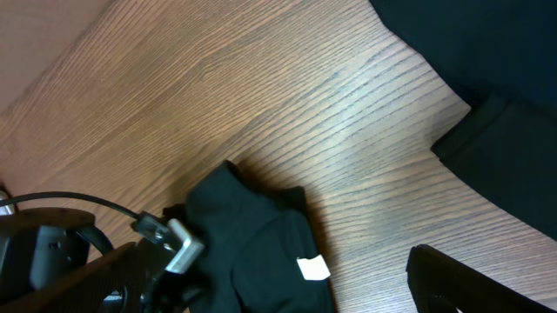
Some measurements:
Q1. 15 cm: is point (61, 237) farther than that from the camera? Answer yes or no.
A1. Yes.

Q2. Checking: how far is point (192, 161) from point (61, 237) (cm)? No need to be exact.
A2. Around 20 cm.

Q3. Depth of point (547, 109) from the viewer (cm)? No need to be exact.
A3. Around 23 cm.

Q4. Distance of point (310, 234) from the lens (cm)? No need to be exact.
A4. Around 31 cm.

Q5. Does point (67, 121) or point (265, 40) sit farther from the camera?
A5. Point (67, 121).

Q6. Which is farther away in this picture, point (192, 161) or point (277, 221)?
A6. Point (192, 161).

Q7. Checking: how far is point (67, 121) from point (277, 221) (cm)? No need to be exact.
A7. Around 42 cm.

